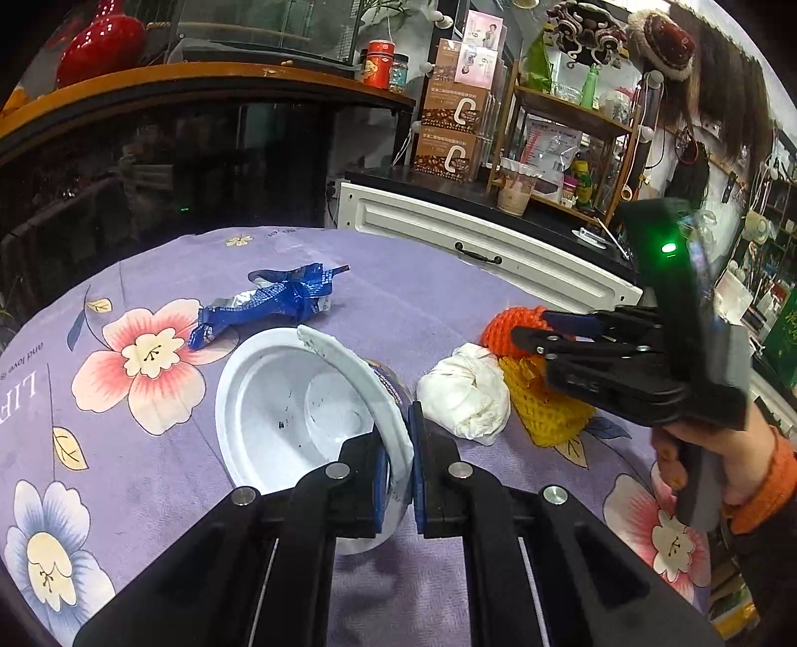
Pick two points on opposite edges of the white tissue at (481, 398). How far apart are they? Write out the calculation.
Real span: about 6.5 cm
Edge pixels: (433, 368), (509, 416)
Span in the image = sqrt((509 - 433)^2 + (416 - 368)^2) = 90 px
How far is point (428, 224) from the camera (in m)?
0.690
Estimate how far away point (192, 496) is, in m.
0.124
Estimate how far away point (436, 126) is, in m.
0.776
